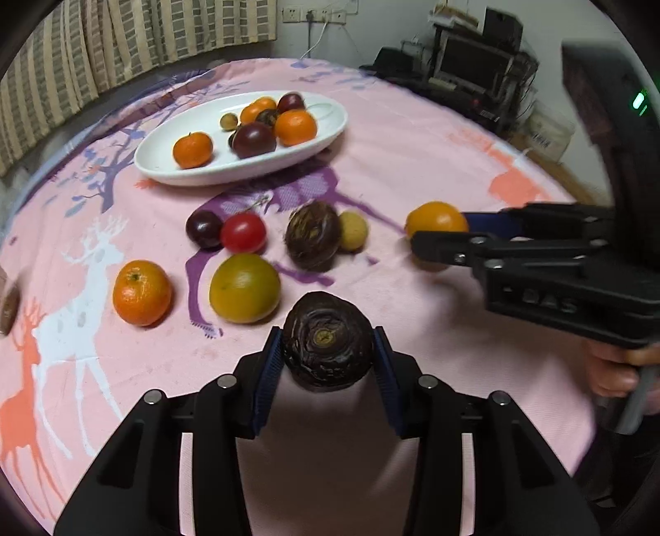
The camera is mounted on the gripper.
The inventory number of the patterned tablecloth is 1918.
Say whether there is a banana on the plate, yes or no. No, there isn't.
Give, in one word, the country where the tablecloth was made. Unknown
Where along the depth axis is the dark wrinkled fruit at x=328, y=340, counting from the camera (m)? ~0.101 m
Identify the one closer to the camera: the point at x=177, y=434 or the point at x=296, y=440. the point at x=177, y=434
Taking depth into account, what's the distance between the dark wrinkled fruit at x=328, y=340 and the point at x=161, y=178 (m)? ~0.193 m
How do the point at x=486, y=88 and the point at x=516, y=252 compare, which is closer to the camera? the point at x=516, y=252
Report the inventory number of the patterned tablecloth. The inventory number of the patterned tablecloth is 1918.
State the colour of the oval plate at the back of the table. The oval plate is white.
